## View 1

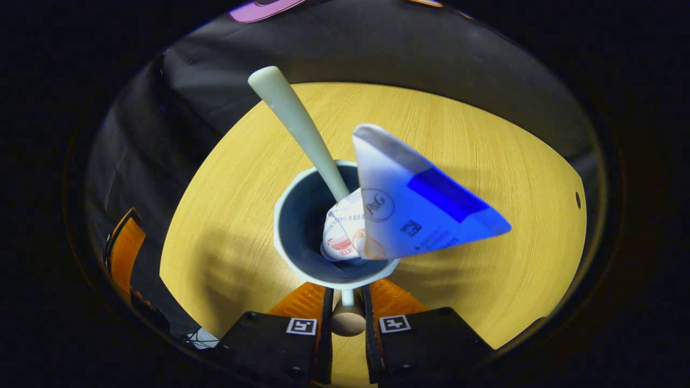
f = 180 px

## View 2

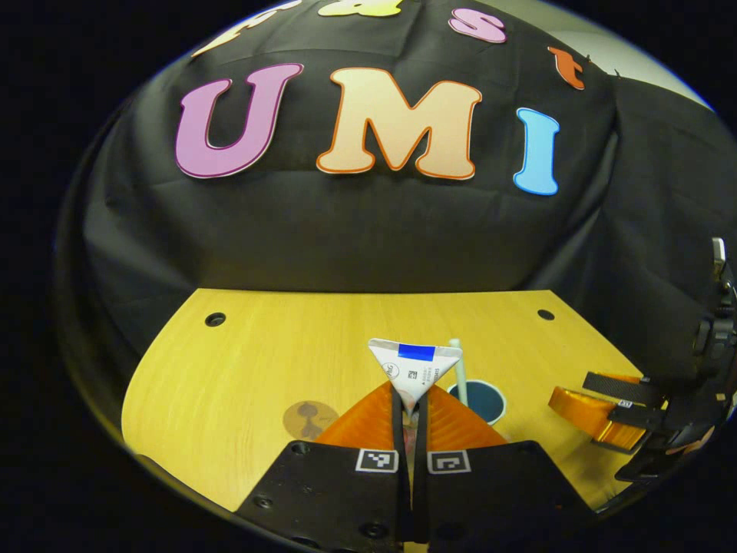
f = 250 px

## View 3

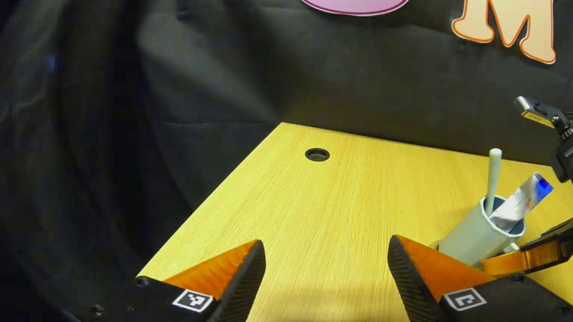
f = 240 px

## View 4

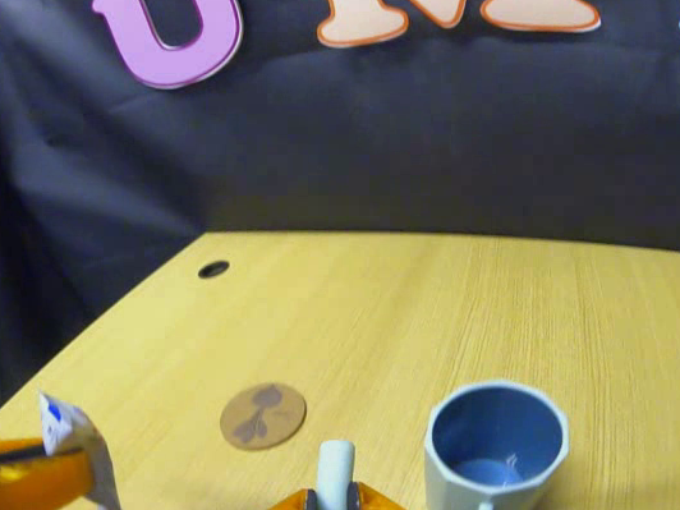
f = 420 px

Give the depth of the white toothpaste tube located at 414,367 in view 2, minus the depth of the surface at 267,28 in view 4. -372 mm
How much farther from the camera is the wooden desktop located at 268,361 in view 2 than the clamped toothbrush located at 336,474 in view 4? 257 mm
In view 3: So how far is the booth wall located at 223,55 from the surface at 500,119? 731 mm
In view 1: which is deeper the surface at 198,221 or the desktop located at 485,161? the surface at 198,221
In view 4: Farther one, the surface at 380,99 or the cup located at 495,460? the surface at 380,99
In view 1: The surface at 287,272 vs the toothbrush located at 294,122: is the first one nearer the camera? no
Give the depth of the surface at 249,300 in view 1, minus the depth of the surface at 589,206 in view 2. -290 mm
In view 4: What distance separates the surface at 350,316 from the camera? 470 mm
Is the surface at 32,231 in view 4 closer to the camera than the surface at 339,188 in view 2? no
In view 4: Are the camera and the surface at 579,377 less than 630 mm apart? yes
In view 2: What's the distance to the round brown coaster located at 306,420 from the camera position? 280 mm
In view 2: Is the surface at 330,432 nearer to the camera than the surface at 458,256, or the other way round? the surface at 330,432
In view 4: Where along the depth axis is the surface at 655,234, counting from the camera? 454 mm
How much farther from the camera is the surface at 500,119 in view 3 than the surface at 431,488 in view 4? 222 mm
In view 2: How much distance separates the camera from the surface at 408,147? 436 mm
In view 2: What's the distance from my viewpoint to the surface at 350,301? 578 mm
